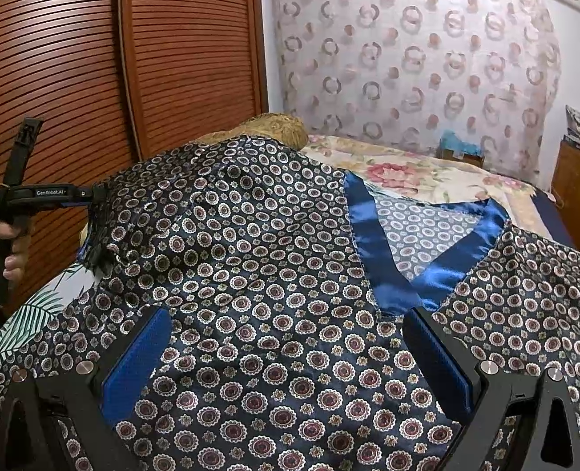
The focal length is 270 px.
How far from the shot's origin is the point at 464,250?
0.858 feet

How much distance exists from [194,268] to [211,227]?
0.049m

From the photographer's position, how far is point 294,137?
1.349ft

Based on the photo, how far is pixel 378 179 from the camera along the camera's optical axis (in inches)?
41.95

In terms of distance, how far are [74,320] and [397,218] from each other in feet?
1.229

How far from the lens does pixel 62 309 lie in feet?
0.700

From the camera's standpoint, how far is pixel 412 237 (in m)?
0.292

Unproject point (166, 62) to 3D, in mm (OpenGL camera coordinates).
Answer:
(-419, 586, -734)

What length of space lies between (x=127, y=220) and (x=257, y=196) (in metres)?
0.154

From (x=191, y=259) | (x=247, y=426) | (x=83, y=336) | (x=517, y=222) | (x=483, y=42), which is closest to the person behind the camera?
(x=247, y=426)

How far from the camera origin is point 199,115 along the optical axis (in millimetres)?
954

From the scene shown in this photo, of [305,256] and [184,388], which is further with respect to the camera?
[305,256]

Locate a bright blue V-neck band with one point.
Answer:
(386, 269)

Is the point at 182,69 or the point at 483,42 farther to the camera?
the point at 483,42

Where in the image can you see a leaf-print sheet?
[36,314]

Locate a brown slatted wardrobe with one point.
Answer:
(67, 60)

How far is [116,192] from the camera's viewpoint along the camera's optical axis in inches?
10.92

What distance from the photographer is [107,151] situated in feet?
2.262

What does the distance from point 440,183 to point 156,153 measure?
111.1cm

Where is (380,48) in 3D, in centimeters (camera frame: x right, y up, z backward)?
(65.2, 133.0, -156.3)
